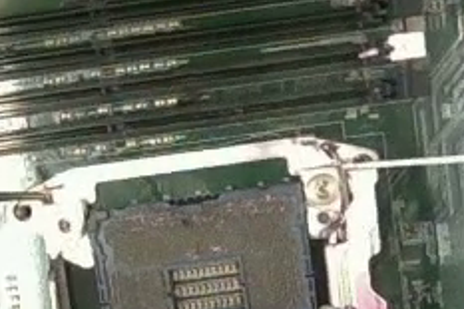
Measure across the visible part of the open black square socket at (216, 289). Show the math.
Actual size ≈ 5.8 cm
Endpoints: (102, 304), (312, 277)
Size in the image = √((312 − 102)² + (304 − 277)²) = 212 px
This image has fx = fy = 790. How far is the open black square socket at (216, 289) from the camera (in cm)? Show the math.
Depth = focal length × actual size / size in the image = 790 × 5.8 / 212 = 21.6 cm
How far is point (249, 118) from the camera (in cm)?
21.8
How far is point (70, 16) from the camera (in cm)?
21.5
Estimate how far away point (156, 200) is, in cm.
21.8
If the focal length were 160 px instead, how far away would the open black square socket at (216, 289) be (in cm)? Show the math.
Depth = focal length × actual size / size in the image = 160 × 5.8 / 212 = 4.4 cm
